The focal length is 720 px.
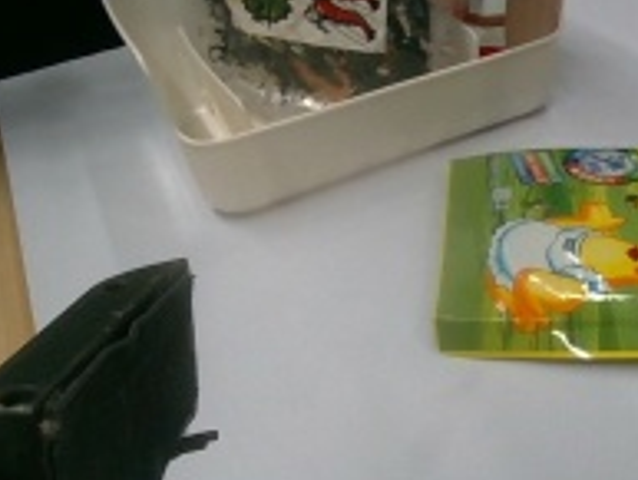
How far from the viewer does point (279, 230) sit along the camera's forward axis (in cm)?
37.2

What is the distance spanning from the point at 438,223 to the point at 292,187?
0.258 ft

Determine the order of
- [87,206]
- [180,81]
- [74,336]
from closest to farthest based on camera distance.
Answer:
[74,336]
[87,206]
[180,81]

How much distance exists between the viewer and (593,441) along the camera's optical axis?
24.3 centimetres

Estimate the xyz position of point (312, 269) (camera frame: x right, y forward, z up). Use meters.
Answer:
(-0.002, 0.345, -0.014)

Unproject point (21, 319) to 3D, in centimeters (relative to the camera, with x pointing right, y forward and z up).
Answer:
(-14.8, 37.8, -4.0)

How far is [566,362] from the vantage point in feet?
0.895

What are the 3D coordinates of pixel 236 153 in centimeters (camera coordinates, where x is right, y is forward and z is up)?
(-3.8, 35.2, 4.1)

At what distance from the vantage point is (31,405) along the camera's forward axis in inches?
2.53

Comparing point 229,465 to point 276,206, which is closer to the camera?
point 229,465

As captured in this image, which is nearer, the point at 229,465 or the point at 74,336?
the point at 74,336

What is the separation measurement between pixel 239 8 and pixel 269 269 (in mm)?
155

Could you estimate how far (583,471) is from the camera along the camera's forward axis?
0.769 ft

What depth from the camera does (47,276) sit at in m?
0.377

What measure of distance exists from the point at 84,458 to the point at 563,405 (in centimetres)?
22.4

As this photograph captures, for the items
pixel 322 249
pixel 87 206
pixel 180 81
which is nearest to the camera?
pixel 322 249

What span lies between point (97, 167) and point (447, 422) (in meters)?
0.287

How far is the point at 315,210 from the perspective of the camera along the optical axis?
1.249 ft

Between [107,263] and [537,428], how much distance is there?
22.9 cm

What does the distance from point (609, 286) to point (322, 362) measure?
0.395 ft

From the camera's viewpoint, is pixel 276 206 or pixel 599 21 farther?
pixel 599 21

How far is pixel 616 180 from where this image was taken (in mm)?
322

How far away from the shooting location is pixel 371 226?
0.363 meters
